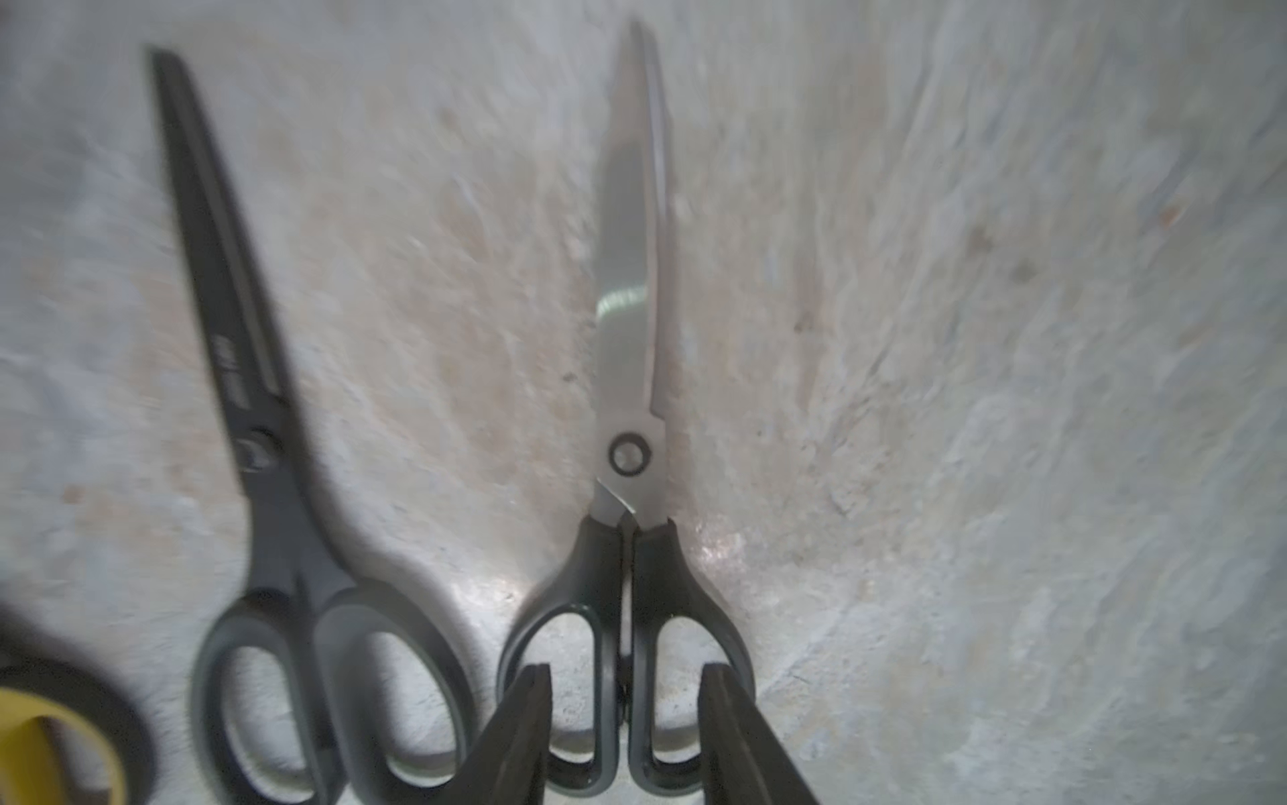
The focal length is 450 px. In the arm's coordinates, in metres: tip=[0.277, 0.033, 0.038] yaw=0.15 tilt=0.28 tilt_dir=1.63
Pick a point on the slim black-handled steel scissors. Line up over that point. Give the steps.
Slim black-handled steel scissors: at (632, 253)
Where the gripper would land: (624, 635)
Error right in the image ~ 0.001 m
Error up in the image ~ 0.085 m
Image right, in the arm's axes = (cos(yaw), sin(yaw)) = (cos(0.15), sin(0.15)) = (0.989, 0.149)
Image up, in the arm's axes = (-sin(yaw), cos(yaw)) = (-0.149, 0.989)
Move = error right * image right + error up * image up = 0.001 * (0.989, 0.149) + 0.085 * (-0.149, 0.989) = (-0.012, 0.084) m
New position = tip + move = (0.277, 0.033) + (-0.012, 0.084) = (0.265, 0.117) m
Length of the move = sqrt((-0.012)**2 + 0.084**2) = 0.085 m
Lined up before the move (within 0.02 m)? 0.085 >= 0.02, so no
